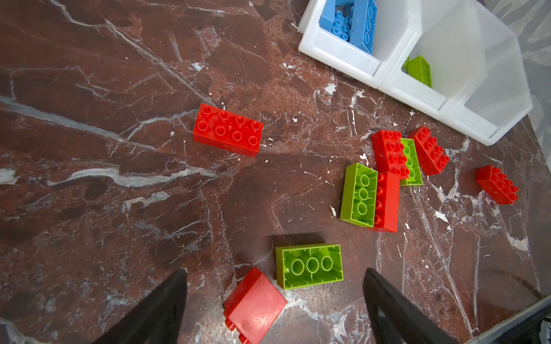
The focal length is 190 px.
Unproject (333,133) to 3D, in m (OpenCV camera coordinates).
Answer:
(0.078, -0.046, 0.256)

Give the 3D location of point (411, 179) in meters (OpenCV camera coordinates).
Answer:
(0.195, 0.011, 0.275)

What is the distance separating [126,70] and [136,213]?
13.1cm

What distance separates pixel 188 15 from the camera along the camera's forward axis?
0.223 meters

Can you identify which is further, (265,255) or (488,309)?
(488,309)

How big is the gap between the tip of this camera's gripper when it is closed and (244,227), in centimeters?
10.4

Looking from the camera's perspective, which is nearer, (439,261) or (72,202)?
(72,202)

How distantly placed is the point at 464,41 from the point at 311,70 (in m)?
0.231

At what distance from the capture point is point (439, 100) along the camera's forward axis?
27.8 centimetres

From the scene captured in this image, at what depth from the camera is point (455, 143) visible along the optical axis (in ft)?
1.116

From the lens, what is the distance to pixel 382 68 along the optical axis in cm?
24.7

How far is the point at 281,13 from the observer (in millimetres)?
271

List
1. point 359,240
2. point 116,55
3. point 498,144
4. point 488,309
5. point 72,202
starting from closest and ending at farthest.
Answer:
point 72,202 → point 116,55 → point 359,240 → point 488,309 → point 498,144

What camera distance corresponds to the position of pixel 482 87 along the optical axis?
34.9 cm

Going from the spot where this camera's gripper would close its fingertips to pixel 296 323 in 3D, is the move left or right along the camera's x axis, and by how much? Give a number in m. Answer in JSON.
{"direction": "right", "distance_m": 0.022}

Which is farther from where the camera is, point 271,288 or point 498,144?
point 498,144

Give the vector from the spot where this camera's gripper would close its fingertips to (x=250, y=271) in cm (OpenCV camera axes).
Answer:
(-2.1, 3.7, 8.6)

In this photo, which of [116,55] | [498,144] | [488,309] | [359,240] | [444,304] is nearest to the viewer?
[116,55]

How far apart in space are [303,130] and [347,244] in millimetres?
138

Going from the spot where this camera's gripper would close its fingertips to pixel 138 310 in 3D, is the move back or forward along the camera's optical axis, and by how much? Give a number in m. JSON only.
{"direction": "back", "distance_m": 0.026}

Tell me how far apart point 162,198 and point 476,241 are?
0.444 m

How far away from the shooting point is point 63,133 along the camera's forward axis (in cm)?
16.2

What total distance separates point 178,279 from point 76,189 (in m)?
0.140

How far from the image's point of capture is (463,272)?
0.914ft

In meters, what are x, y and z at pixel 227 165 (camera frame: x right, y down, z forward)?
(-0.049, -0.006, 0.201)

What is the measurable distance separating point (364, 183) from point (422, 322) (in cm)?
18.4

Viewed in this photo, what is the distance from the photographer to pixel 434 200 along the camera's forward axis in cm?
29.1
